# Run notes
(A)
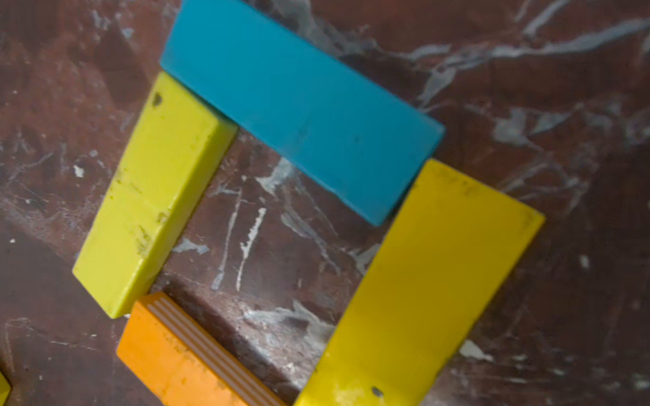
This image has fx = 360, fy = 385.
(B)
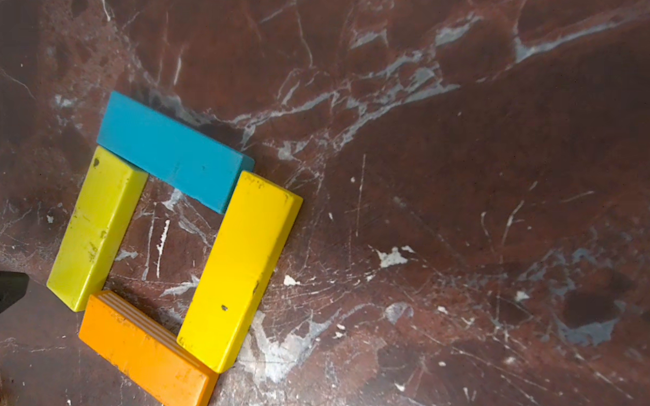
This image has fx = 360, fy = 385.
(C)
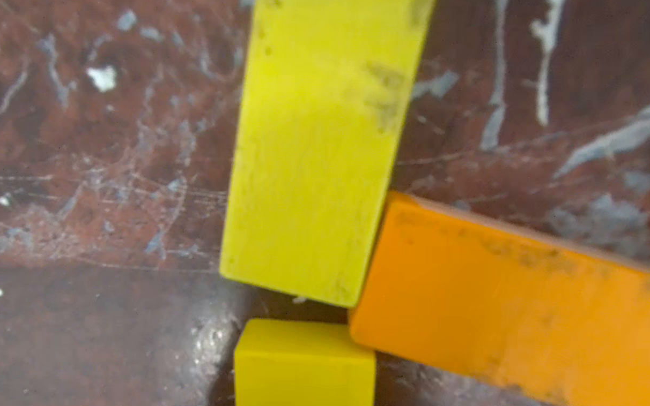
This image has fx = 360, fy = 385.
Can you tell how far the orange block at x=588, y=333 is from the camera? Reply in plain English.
I'd say 7.1 centimetres.
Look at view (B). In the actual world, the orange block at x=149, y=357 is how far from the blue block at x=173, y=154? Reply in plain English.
I get 10.3 centimetres.
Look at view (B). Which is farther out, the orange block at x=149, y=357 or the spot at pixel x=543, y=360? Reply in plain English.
That would be the orange block at x=149, y=357.
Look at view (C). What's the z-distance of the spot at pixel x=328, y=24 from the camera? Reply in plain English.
Roughly 6.4 centimetres.
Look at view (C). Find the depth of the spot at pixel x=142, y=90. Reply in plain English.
I'd estimate 8.0 centimetres.
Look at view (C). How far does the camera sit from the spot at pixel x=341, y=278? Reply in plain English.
Somewhere near 7.1 centimetres.
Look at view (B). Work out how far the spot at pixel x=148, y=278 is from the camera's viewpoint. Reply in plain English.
I'd estimate 19.9 centimetres.
